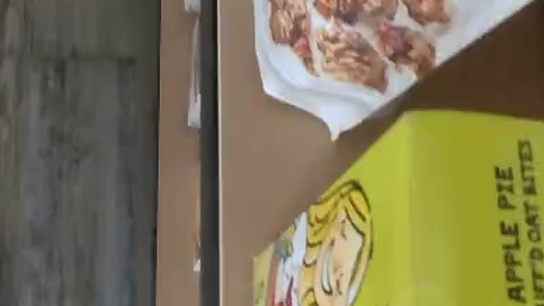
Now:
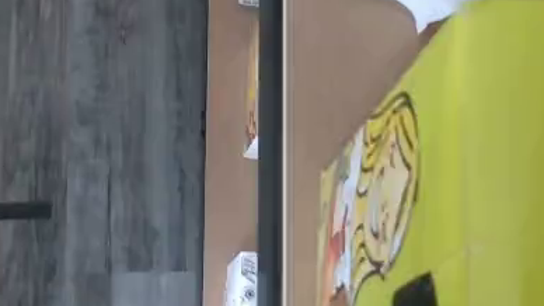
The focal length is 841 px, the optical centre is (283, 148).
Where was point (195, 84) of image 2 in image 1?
[146, 203]
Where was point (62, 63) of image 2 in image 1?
[16, 186]
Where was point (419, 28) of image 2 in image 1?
[333, 137]
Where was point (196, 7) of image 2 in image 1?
[147, 131]
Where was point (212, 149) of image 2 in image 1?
[162, 265]
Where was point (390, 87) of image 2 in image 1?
[310, 186]
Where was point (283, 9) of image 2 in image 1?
[220, 123]
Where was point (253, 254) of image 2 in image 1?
out of view
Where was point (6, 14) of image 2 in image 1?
out of view
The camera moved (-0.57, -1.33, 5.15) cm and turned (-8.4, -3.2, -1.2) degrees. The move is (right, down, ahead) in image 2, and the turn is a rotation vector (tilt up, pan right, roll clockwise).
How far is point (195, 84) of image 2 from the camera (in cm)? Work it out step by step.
Match in image 1: (146, 203)
Lens distortion: small
Corrected for the turn = (146, 203) rotated by (8.4, 3.2, 1.2) degrees = (194, 77)
Disparity in y = 77 - 84 = -7 px, too small to triangulate
Estimated depth ≈ 102.2 cm
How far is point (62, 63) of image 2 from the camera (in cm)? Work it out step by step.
Match in image 1: (16, 186)
Lens distortion: small
Corrected for the turn = (16, 186) rotated by (8.4, 3.2, 1.2) degrees = (66, 58)
Disparity in y = 58 - 63 = -5 px, too small to triangulate
Estimated depth ≈ 100.4 cm
